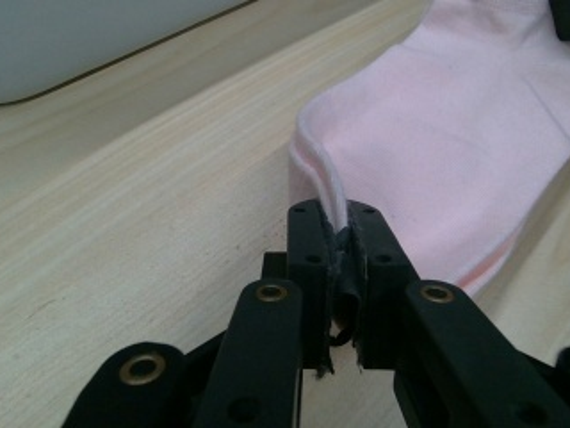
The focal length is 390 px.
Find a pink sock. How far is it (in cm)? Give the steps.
Position in the image: (440, 138)
Edges: (374, 61), (539, 195)
Size in the image = √((539 - 374)² + (195 - 61)²) = 213 px
Physical size ≈ 8.4 cm
Distance = focal length · physical size / size in the image = 390 · 8.4 / 213 = 15.4 cm
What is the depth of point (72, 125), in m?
0.167
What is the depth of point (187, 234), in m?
0.147
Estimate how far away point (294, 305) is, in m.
0.064
